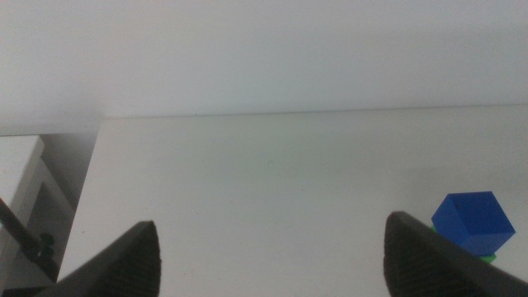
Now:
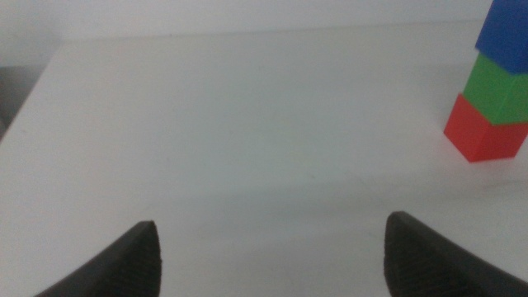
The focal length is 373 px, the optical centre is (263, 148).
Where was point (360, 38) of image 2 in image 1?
[362, 124]
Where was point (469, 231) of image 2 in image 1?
out of view
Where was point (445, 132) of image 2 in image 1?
hidden
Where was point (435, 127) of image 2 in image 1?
hidden
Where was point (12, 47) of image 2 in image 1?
[61, 121]
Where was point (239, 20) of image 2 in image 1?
[256, 103]
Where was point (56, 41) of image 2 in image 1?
[98, 117]
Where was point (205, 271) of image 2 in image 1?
out of view
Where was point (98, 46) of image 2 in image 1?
[134, 122]
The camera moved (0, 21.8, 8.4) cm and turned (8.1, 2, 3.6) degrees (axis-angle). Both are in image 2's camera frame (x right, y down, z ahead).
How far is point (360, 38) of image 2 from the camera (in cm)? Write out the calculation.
In image 1: (362, 124)
Lens distortion: small
Without the rotation = (362, 124) rotated by (-8.1, -2, -3.6) degrees = (348, 171)
Shift in y = 171 - 38 = 133 px
Pixels from centre = 171 - 148 = 23 px
Depth = (focal length * move down - pixels from centre * move ahead) / shift = (373 * 21.8 - 23 * 8.4) / 133 = (8131.4 - 193.2) / 133 = 7938.2 / 133 = 59.7 cm
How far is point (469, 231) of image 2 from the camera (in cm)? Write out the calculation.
In image 1: out of view, so can't triangulate
Estimated depth: about 30.4 cm
